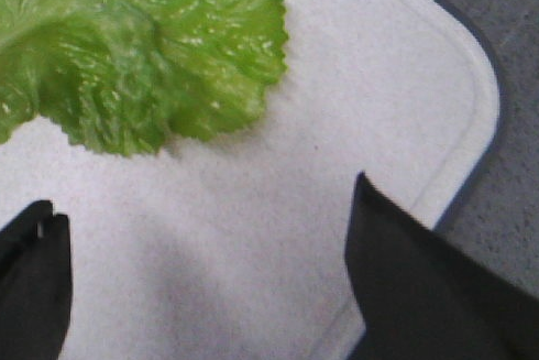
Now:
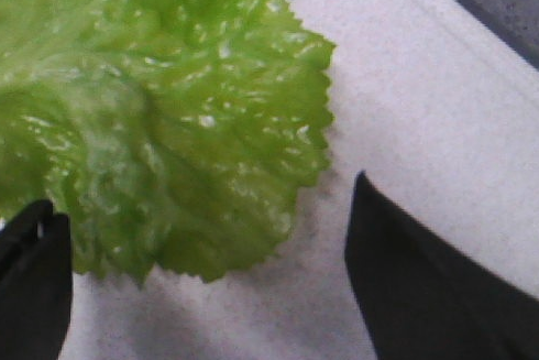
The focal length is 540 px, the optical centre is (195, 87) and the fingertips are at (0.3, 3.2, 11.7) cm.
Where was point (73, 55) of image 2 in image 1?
out of view
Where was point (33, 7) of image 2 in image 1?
out of view
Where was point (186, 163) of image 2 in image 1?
[184, 70]
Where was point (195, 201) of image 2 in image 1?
[193, 93]
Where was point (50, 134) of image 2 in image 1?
[80, 57]
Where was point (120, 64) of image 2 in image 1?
[131, 2]
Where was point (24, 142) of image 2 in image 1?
[62, 62]
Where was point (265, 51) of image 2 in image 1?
out of view
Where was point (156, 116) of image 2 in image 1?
[160, 38]
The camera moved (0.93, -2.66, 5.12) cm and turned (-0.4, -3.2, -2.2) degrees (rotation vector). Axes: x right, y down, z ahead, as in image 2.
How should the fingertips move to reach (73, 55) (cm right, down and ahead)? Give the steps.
Same point in image 1: out of view, so can't triangulate
Estimated depth ≈ 14.0 cm
Right of the camera = (x - centre x) × depth / focal length = (73 - 195) × 14.0 / 540 = -3.2 cm
Down from the camera = (y - centre y) × depth / focal length = (55 - 87) × 14.0 / 540 = -0.8 cm
From the fingertips = (right, down, depth) - fingertips = (-3.2, -0.8, 14.0) - (0.3, 3.2, 11.7) = (-3.5, -4.0, 2.3) cm
Between the fingers? no
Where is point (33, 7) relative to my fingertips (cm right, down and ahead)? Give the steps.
Same point in image 1: out of view, so can't triangulate
Estimated depth ≈ 15.0 cm
Right of the camera = (x - centre x) × depth / focal length = (33 - 195) × 15.0 / 540 = -4.5 cm
Down from the camera = (y - centre y) × depth / focal length = (7 - 87) × 15.0 / 540 = -2.2 cm
From the fingertips = (right, down, depth) - fingertips = (-4.5, -2.2, 15.0) - (0.3, 3.2, 11.7) = (-4.8, -5.4, 3.3) cm
Between the fingers? no
